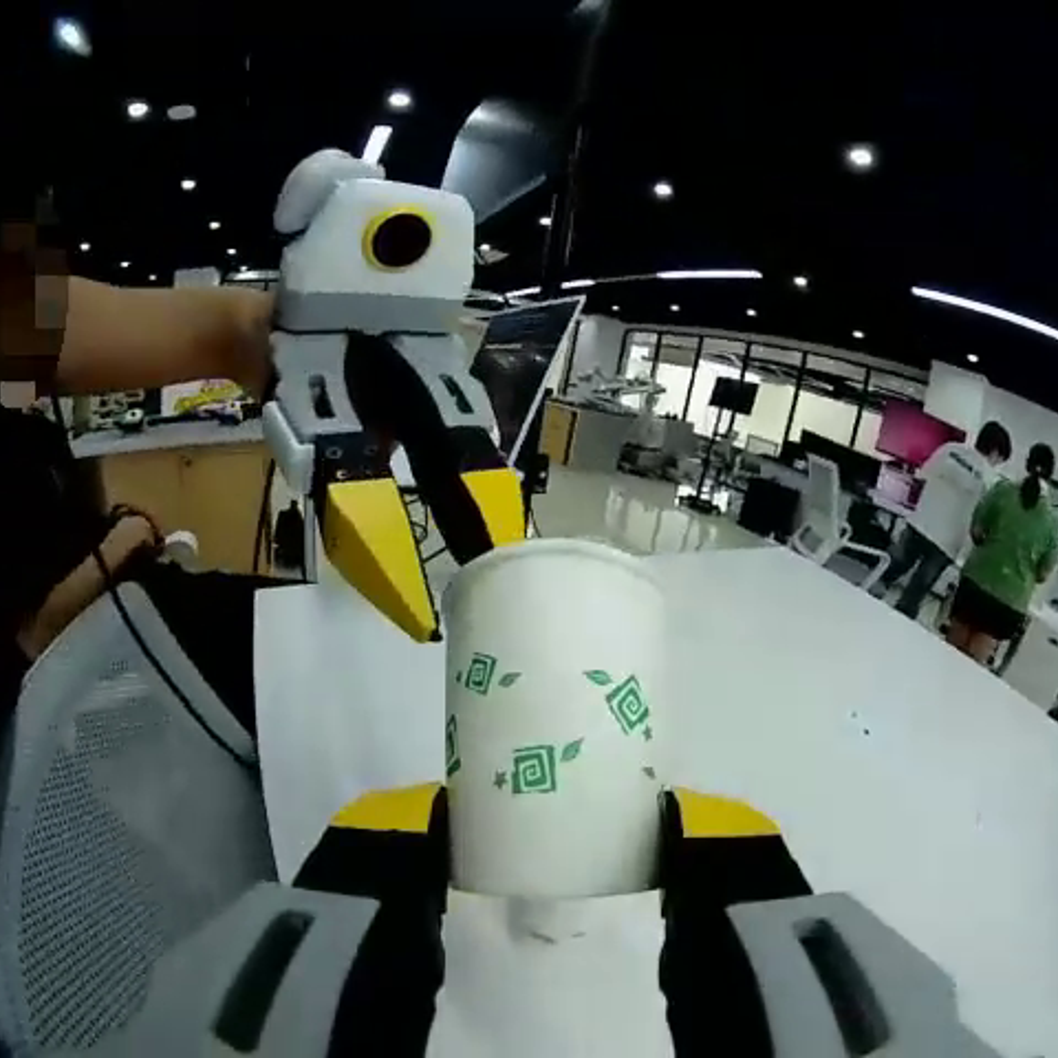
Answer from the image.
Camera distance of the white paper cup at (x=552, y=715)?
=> Around 9.5 cm.
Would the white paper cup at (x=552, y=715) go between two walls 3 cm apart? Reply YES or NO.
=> NO.
